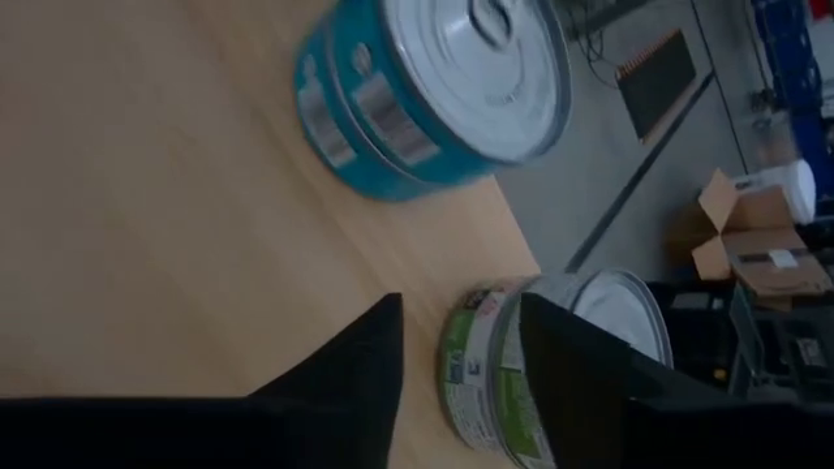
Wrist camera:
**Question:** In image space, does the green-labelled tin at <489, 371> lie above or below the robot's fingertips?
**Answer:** In the picture, the green-labelled tin at <489, 371> is below the robot's fingertips.

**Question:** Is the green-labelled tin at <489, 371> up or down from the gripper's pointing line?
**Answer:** Move the gripper down.

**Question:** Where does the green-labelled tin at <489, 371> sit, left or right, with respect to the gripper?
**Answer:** The green-labelled tin at <489, 371>? right.

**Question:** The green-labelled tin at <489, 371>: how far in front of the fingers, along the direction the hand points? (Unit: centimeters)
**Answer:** 3.5 centimeters ahead.

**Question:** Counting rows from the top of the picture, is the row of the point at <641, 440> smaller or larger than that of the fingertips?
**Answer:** The row number is larger for the point at <641, 440>.

